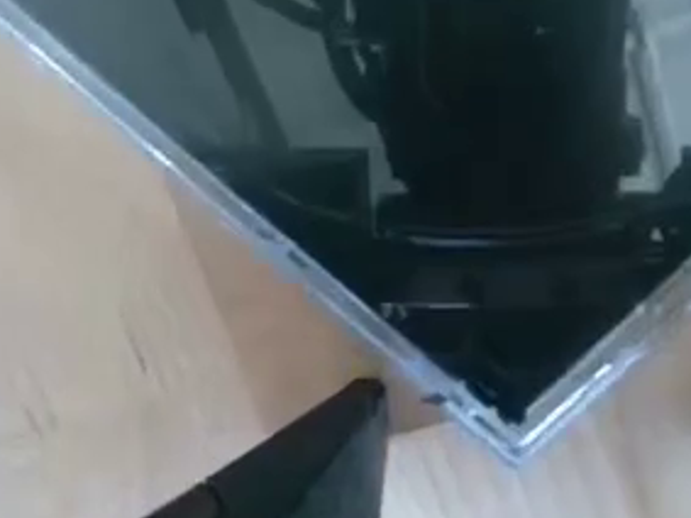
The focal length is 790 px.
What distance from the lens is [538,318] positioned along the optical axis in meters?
0.098

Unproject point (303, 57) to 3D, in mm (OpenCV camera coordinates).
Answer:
(-4, -22, 91)

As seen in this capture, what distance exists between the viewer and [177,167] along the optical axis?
0.097 meters

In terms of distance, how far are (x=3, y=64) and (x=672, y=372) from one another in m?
0.088

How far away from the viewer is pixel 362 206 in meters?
0.095

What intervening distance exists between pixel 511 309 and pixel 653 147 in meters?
0.026

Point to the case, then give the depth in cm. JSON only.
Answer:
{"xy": [494, 142], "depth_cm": 9.2}

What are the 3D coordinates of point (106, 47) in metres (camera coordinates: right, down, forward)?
(-0.026, -0.023, 0.094)

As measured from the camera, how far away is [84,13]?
9.3 cm

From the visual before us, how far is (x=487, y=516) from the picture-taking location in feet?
0.352

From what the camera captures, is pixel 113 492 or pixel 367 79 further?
pixel 113 492

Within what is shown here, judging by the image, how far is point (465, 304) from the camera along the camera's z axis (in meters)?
0.098

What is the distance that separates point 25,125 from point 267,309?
3.4 cm

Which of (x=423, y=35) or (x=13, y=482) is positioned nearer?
(x=423, y=35)

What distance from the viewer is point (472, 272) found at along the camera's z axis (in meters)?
0.097

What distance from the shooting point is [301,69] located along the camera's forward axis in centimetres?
9.2
